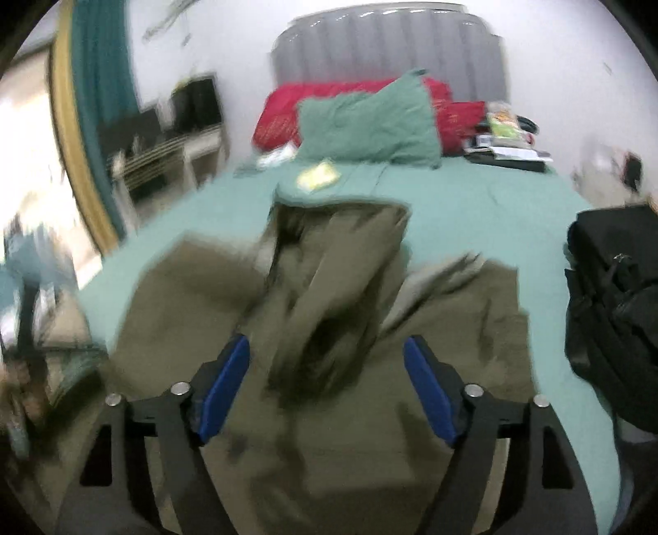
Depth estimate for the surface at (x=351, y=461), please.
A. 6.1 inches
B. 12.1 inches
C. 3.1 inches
A
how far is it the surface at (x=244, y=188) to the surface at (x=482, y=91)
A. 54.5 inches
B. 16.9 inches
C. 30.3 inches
A
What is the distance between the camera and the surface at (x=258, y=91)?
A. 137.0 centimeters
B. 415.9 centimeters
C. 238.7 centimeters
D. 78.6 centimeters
A
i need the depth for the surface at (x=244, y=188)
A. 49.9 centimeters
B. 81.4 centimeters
B
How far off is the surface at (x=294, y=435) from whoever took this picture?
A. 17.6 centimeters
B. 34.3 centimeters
A
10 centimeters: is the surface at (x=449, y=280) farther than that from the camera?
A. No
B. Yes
B
